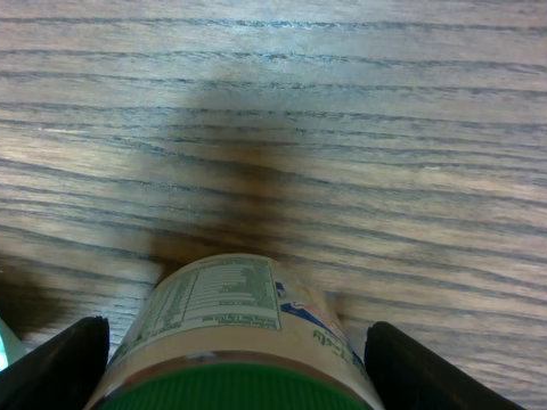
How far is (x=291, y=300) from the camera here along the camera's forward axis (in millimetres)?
91

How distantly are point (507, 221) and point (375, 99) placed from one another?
0.194ft

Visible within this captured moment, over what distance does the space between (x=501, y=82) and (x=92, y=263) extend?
140 mm

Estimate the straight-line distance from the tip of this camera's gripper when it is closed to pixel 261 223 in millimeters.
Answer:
38

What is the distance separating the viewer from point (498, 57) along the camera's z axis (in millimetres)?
117

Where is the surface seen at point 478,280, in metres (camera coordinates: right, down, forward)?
(0.067, 0.025, 0.129)

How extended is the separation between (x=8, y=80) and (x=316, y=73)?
94mm

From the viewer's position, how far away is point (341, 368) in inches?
2.86

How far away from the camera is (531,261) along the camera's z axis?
130 mm

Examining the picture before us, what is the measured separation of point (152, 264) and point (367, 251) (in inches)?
2.78

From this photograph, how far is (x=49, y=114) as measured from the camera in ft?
0.352

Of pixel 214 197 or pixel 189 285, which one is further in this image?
pixel 214 197

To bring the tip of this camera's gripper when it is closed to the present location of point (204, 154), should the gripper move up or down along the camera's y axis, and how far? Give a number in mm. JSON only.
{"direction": "up", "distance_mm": 50}

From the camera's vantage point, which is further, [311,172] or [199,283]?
[311,172]

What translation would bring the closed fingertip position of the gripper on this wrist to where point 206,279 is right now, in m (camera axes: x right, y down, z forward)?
(-0.008, -0.015, 0.003)

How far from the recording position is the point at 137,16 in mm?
105

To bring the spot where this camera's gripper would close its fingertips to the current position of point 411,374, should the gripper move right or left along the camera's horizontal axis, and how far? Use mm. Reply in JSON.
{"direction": "right", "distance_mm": 36}

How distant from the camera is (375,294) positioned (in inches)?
5.00

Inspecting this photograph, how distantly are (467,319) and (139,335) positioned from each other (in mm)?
109

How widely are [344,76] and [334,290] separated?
0.068m

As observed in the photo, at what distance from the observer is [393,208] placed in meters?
0.122

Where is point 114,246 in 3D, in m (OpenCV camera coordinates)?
(-0.052, 0.014, 0.116)

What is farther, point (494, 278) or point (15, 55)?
point (494, 278)

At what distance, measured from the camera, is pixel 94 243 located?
0.116m

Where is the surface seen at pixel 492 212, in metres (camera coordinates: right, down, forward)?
(0.070, 0.002, 0.125)
